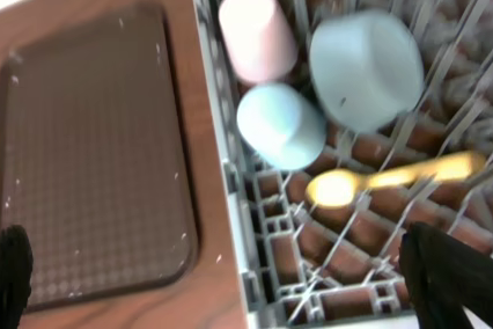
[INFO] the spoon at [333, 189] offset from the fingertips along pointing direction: 23.2 centimetres.
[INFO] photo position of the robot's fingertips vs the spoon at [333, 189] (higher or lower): Lower.
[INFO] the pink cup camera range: 35.1 centimetres.
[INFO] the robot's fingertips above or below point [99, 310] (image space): Above.
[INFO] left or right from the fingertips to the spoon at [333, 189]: Right.
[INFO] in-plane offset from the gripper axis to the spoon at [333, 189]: 12.0 centimetres to the right, 14.2 centimetres down.
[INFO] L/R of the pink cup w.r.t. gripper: Right.
